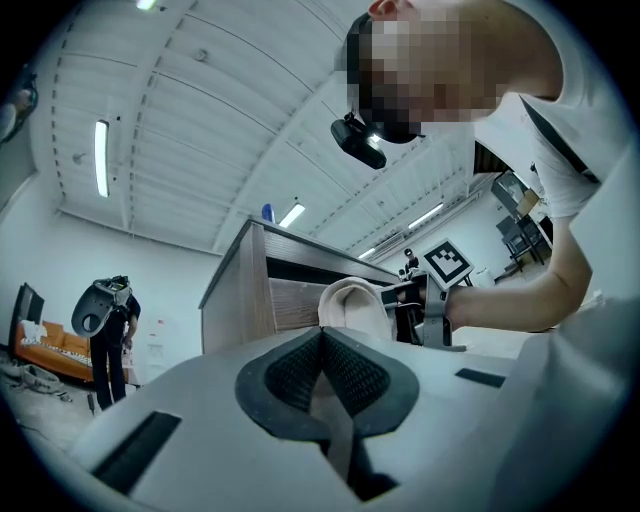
camera range gap the spot at pixel 259,151 over the spot at pixel 263,234:
1.68 metres
depth to the cabinet at 239,290:
0.20 metres
depth difference (the spot at pixel 331,154 farther than the spot at pixel 259,139):
0.49 metres
the cloth at 352,304-the spot at pixel 416,143 closer to camera:
the cloth at 352,304
sensor-to-spot at pixel 429,171 distance:
2.92 metres
measured depth of the spot at pixel 422,179:
3.12 metres
d(the cabinet at 239,290, the spot at pixel 429,171):
4.41 metres
